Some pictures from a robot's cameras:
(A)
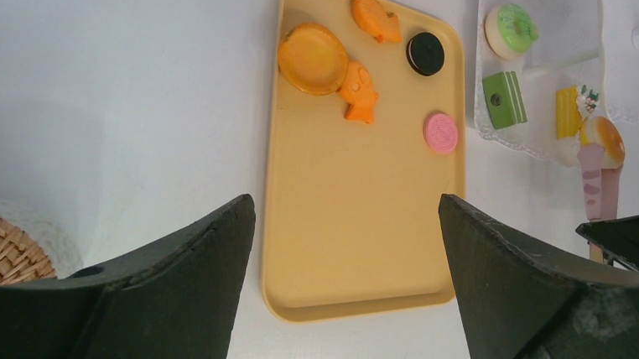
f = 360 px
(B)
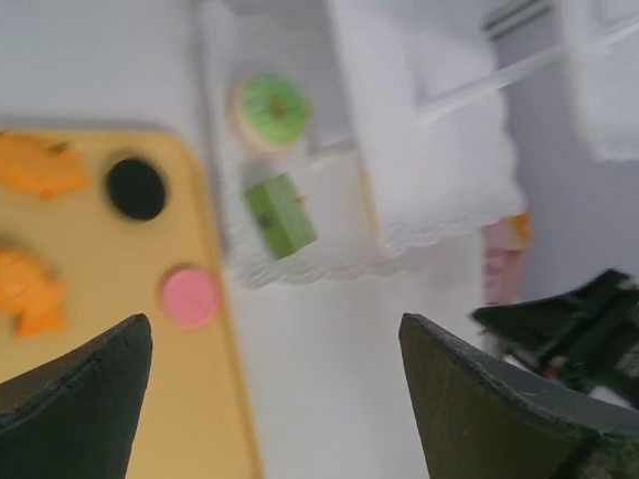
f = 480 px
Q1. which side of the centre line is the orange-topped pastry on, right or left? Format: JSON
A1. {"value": "left"}

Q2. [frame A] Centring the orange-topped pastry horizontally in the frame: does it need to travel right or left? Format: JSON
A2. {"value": "left"}

